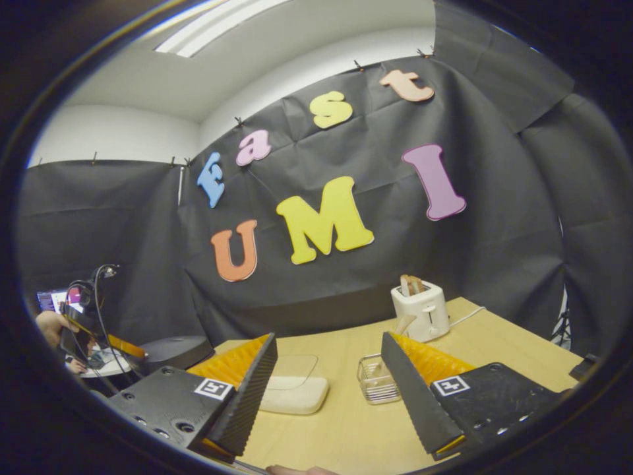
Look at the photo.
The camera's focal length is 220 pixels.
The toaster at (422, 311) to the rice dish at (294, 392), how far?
391 mm.
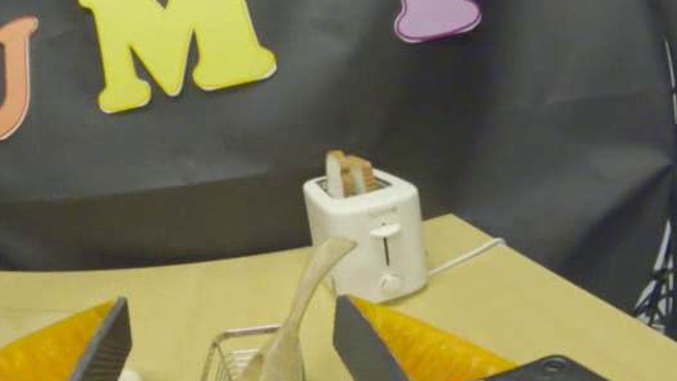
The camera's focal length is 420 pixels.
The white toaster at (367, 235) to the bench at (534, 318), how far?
236 mm.
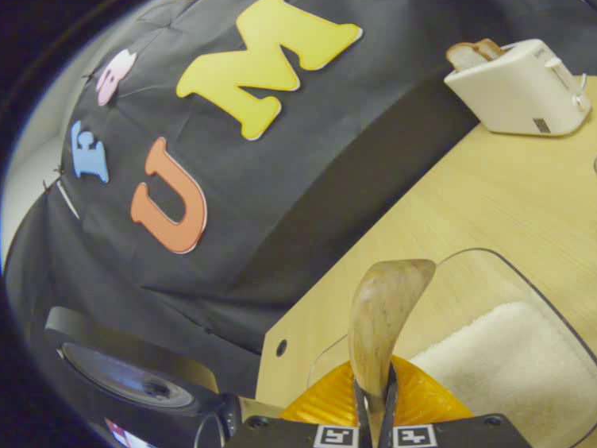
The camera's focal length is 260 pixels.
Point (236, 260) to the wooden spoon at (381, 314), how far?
674 mm.
